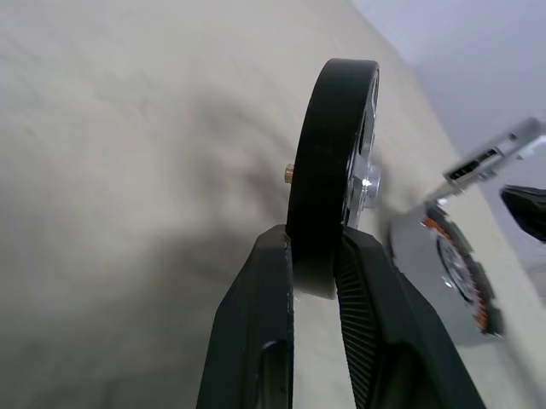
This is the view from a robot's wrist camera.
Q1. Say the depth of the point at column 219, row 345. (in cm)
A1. The point at column 219, row 345 sits 6.1 centimeters from the camera.

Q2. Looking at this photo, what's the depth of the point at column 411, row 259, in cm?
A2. Measured from the camera, the point at column 411, row 259 is 19.6 centimeters away.

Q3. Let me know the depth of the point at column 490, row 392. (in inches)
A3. The camera sees the point at column 490, row 392 at a depth of 8.7 inches.

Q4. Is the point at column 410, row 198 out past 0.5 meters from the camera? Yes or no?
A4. No.

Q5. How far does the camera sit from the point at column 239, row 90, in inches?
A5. The point at column 239, row 90 sits 7.1 inches from the camera.

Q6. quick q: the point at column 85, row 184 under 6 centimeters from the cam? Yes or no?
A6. No.

